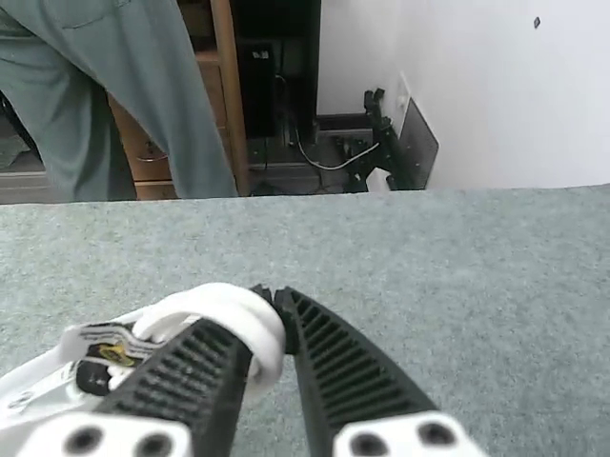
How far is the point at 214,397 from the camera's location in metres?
0.090

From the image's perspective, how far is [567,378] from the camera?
0.399m

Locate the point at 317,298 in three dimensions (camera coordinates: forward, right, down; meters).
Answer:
(0.460, 0.020, 0.080)

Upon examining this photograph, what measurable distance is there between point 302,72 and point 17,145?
1146mm

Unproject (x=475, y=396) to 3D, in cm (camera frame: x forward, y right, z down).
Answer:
(39.0, 15.9, 15.6)

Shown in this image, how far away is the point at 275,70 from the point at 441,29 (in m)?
0.618

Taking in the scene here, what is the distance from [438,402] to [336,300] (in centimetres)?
13.5

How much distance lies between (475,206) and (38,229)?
544mm

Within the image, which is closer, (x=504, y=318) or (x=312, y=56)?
(x=504, y=318)

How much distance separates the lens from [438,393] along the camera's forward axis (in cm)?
39.3

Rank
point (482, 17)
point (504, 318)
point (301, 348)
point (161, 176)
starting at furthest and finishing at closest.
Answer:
point (161, 176) > point (482, 17) > point (504, 318) > point (301, 348)

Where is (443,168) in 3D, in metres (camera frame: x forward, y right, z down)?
(1.122, 0.376, -0.144)

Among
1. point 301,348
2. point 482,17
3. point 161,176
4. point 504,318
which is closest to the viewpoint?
point 301,348

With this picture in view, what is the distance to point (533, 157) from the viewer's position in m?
0.754

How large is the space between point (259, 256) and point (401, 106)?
1.051 metres

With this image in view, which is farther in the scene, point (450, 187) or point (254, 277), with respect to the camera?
point (450, 187)

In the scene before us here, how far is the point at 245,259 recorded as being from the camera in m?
0.498

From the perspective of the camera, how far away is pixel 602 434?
0.366m

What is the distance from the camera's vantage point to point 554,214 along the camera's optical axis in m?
0.533

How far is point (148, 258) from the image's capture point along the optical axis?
1.647 feet

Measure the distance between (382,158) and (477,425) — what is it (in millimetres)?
1159

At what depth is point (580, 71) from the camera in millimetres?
621

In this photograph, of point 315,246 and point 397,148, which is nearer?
point 315,246
